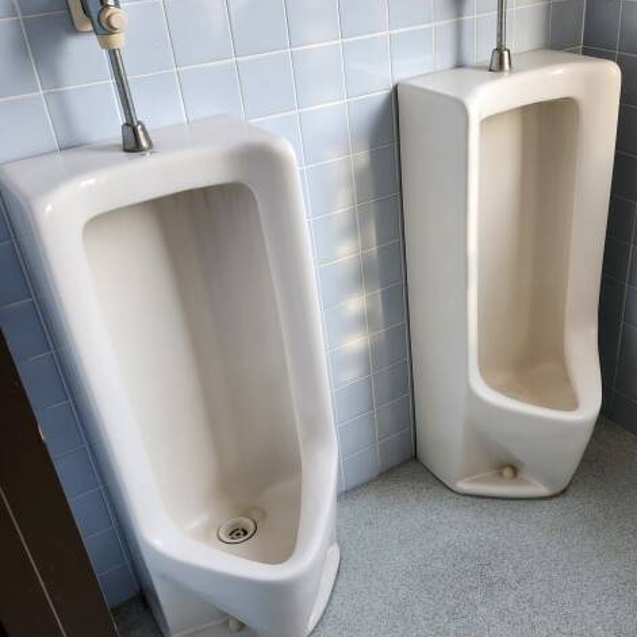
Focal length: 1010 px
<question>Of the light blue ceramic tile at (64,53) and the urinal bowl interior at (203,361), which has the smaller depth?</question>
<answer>light blue ceramic tile</answer>
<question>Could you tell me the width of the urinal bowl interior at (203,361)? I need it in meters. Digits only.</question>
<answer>0.26</answer>
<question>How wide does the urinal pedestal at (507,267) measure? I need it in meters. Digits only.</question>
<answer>0.34</answer>
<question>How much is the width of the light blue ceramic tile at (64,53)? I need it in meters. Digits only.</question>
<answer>0.10</answer>
